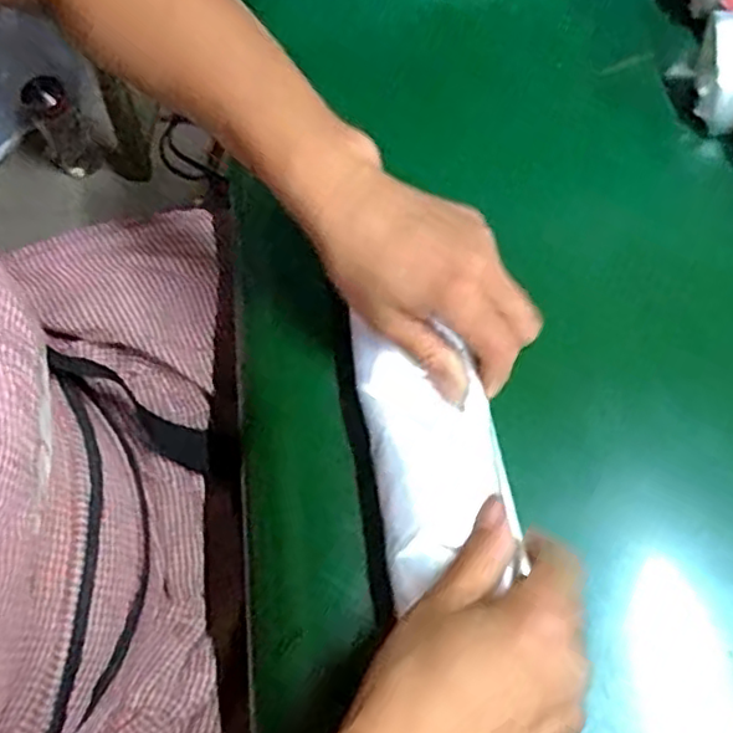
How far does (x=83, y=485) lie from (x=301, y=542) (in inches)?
4.65

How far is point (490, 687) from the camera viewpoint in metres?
0.264

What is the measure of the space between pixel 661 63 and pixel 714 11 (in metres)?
0.074

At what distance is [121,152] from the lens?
122.7cm

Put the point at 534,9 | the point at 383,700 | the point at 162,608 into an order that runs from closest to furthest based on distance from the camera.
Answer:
the point at 383,700, the point at 162,608, the point at 534,9

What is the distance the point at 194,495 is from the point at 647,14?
0.458 m

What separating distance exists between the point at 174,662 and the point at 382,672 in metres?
0.214

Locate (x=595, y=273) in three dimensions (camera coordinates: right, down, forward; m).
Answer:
(0.177, -0.071, 0.576)

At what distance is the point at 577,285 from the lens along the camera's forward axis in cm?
59.0

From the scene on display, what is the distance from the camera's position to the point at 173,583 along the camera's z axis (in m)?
0.473

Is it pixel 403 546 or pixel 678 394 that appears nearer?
pixel 403 546

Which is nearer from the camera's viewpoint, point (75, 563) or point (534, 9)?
point (75, 563)

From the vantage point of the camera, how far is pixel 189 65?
0.352m

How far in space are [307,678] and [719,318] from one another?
1.192ft

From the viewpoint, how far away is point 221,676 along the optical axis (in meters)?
0.435

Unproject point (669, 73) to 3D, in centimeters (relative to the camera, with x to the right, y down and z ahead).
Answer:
(21.2, -20.5, 52.2)

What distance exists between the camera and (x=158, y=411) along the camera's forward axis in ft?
1.662

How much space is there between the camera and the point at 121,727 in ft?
1.349

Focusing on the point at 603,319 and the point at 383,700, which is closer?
the point at 383,700

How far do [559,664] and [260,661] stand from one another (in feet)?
0.532

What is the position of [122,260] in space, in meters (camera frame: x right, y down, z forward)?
(-0.170, -0.074, 0.522)

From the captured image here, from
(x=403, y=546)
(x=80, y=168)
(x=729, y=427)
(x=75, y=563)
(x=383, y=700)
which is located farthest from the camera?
(x=80, y=168)

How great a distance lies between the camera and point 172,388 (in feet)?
1.667
